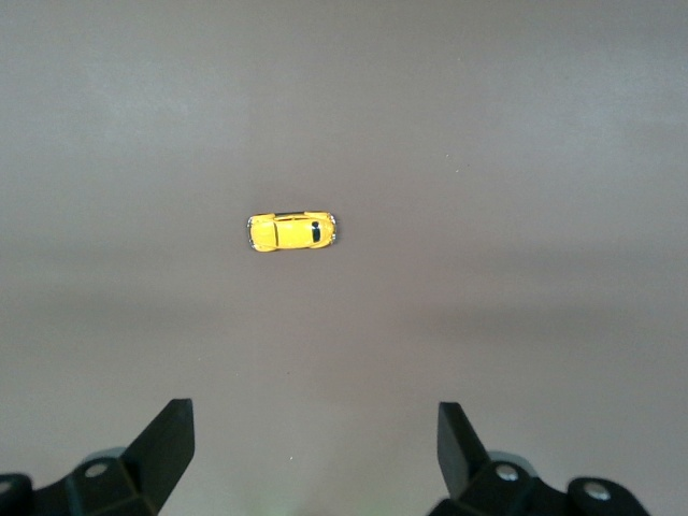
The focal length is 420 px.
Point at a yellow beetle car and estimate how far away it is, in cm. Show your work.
Location: (295, 230)
Opposite edges: (249, 233), (336, 228)
Span in the image = √((336 − 249)² + (233 − 228)²) = 87 px
Physical span ≈ 10.9 cm
Depth = focal length × physical span / span in the image = 420 × 10.9 / 87 = 52.6 cm
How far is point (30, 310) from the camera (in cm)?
57.7
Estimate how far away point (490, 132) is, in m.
0.51
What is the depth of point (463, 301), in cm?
55.8
